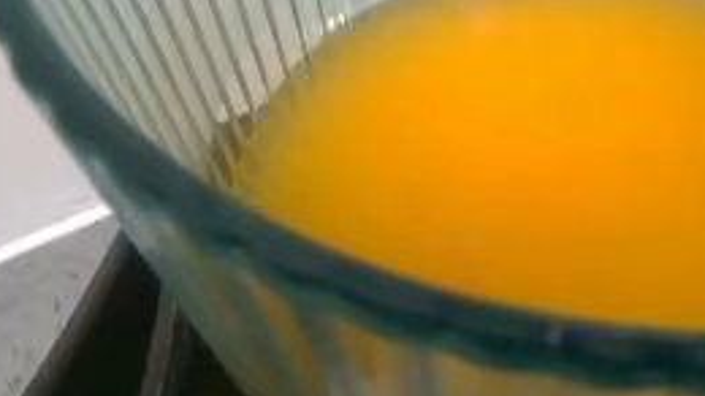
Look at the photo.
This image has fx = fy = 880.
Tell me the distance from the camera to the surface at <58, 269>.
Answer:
33.9 centimetres from the camera.
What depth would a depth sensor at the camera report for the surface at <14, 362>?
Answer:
Maybe 31.8 centimetres.
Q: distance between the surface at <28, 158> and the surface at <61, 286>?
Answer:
Estimated: 4.7 centimetres.
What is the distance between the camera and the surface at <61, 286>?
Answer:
33.3 centimetres, roughly.
